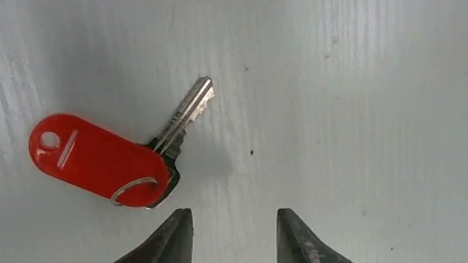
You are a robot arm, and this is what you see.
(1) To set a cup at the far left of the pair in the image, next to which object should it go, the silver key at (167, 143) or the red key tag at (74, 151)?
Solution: the red key tag
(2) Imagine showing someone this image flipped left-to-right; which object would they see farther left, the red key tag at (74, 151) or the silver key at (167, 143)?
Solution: the silver key
